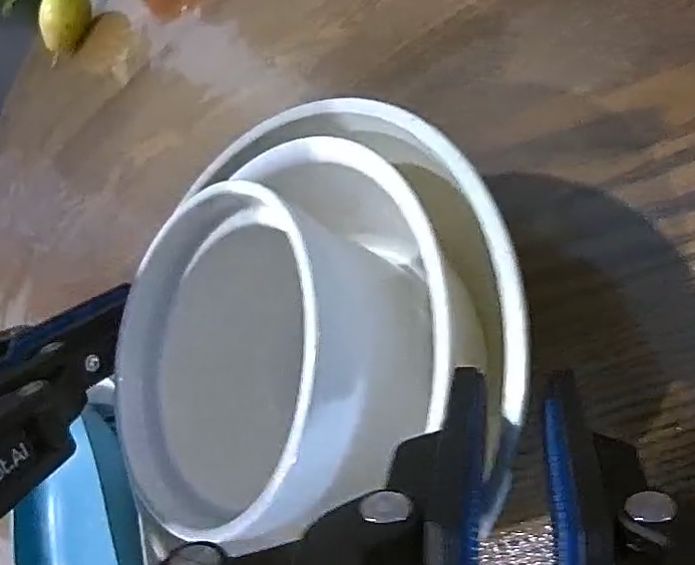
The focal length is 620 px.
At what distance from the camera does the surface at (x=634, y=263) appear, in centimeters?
15.2 centimeters
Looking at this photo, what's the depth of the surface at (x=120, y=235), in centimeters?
34.5 centimeters
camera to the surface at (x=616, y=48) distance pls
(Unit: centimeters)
17.0 centimeters
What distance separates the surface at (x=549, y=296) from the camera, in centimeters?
16.6 centimeters
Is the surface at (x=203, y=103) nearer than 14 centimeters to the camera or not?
no
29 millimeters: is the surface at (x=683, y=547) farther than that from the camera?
yes
